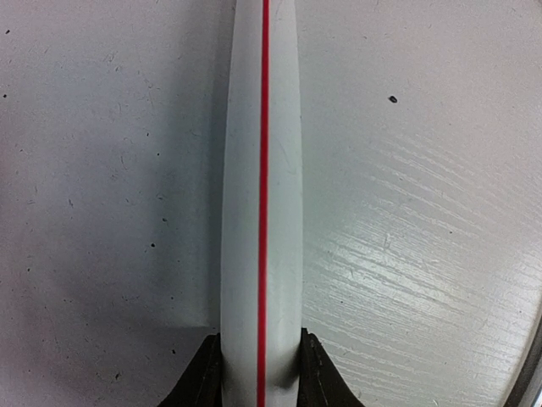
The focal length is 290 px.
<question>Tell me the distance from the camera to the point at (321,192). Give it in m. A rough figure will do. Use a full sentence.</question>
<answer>From where the picture was taken, the point at (321,192) is about 0.10 metres away.</answer>
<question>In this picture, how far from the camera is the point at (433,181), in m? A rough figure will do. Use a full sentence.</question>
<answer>Looking through the camera, the point at (433,181) is about 0.10 metres away.</answer>
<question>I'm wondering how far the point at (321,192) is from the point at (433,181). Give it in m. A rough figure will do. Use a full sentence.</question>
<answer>The actual distance between the point at (433,181) and the point at (321,192) is close to 0.05 metres.</answer>
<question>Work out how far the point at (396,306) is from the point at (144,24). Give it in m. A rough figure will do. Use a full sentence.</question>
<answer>The estimated distance from the point at (144,24) to the point at (396,306) is 0.17 metres.</answer>
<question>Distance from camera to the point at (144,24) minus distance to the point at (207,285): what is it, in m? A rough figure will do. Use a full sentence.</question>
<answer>The depth offset of the point at (144,24) relative to the point at (207,285) is 0.02 metres.</answer>
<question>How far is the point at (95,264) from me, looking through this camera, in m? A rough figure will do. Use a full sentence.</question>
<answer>In this image, the depth of the point at (95,264) is roughly 0.10 metres.</answer>
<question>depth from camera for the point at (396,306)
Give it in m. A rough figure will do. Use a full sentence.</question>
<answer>The z-distance from the camera to the point at (396,306) is 0.10 metres.</answer>
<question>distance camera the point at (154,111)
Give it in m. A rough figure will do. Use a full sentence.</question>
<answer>The point at (154,111) sits 0.11 metres from the camera.</answer>
